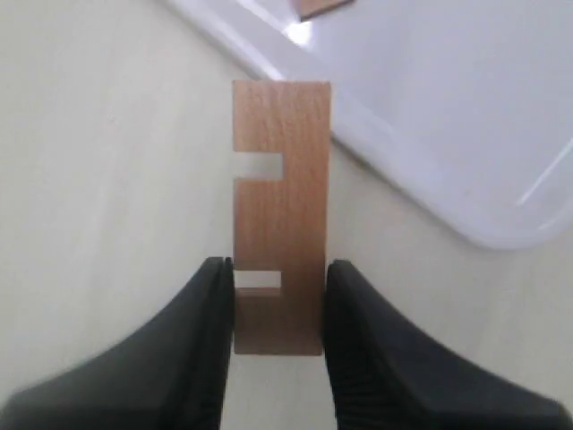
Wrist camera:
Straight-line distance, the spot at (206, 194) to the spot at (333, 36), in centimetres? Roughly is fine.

I'd say 8 cm.

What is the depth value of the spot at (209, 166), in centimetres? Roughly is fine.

Maybe 19 cm.

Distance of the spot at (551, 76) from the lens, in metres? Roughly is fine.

Roughly 0.18 m from the viewpoint.

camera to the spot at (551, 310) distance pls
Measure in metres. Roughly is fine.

Somewhere near 0.19 m.

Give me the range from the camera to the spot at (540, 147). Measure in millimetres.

Maybe 183 mm.

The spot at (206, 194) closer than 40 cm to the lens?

yes

